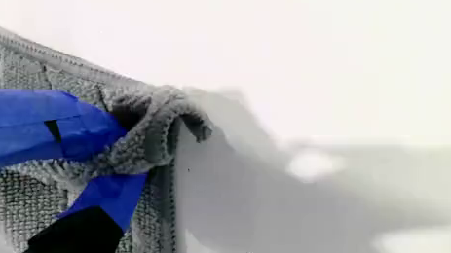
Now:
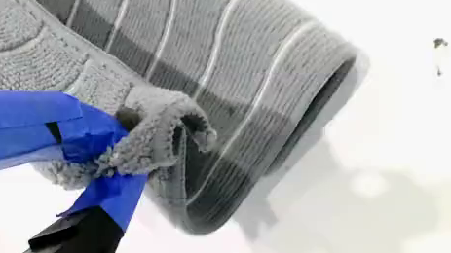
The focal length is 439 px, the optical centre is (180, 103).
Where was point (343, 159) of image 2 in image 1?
out of view
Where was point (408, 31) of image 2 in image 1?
out of view
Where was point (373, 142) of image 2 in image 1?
out of view
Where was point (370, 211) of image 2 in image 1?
out of view
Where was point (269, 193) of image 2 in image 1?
out of view
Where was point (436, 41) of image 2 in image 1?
out of view
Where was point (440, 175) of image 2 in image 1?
out of view
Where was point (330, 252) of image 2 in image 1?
out of view
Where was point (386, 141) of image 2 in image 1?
out of view
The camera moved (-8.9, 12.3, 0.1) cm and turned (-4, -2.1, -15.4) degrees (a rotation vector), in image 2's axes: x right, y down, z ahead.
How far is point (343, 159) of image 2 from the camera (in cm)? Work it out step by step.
In image 1: out of view, so can't triangulate
Depth by eye ≈ 17.2 cm
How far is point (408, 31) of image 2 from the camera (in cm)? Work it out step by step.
In image 1: out of view, so can't triangulate
Depth by eye ≈ 15.2 cm
